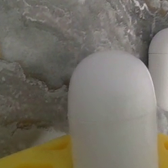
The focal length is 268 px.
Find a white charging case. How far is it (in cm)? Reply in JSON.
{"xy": [113, 119], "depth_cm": 5.6}
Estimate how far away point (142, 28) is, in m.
0.144
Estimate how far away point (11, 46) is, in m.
0.095
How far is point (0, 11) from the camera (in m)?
0.092
